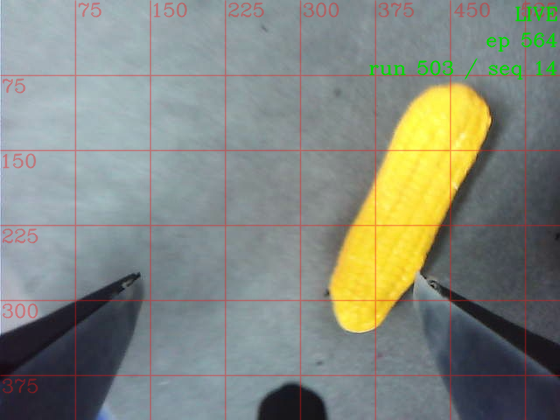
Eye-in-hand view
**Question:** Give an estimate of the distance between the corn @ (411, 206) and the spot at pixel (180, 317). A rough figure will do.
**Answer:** 0.16 m

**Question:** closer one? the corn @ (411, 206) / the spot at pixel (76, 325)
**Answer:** The spot at pixel (76, 325)

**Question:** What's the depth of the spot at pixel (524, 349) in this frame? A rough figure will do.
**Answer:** 0.09 m

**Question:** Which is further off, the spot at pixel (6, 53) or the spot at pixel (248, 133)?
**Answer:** The spot at pixel (6, 53)

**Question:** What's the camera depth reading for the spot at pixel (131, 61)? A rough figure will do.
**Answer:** 0.29 m

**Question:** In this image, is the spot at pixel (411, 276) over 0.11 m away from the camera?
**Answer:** Yes

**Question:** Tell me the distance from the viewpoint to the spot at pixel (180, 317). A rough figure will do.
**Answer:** 0.25 m

